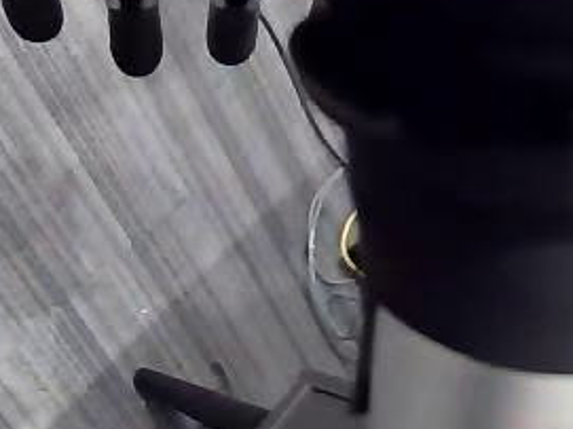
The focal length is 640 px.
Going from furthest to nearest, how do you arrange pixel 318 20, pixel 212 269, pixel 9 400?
pixel 212 269 → pixel 9 400 → pixel 318 20

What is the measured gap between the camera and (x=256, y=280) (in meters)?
0.859

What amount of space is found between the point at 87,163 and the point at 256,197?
247 mm

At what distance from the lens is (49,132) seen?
0.637 metres

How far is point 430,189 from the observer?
0.076 m

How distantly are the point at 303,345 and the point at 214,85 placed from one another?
386mm

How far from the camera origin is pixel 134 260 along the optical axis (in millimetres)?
730

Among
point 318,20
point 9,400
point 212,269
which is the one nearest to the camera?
point 318,20

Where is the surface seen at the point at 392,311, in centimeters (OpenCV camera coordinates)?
(1.3, 1.2, 8.6)

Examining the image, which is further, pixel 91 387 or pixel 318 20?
pixel 91 387

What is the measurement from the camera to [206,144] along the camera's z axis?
78.0 cm

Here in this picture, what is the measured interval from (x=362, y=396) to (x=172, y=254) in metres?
0.669

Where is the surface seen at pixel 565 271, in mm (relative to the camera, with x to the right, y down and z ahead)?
(29, 6, 74)

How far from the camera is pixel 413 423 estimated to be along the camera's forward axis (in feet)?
0.310

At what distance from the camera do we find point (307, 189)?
0.909 metres

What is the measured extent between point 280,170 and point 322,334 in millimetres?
250

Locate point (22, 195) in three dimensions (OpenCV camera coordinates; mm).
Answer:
(-267, -17, 625)

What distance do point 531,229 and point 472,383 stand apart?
2.4cm

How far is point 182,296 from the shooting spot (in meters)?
0.781

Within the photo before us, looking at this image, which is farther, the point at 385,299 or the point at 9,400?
the point at 9,400

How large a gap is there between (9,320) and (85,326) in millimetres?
87

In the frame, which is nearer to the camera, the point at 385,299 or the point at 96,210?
the point at 385,299

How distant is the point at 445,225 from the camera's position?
0.076 meters
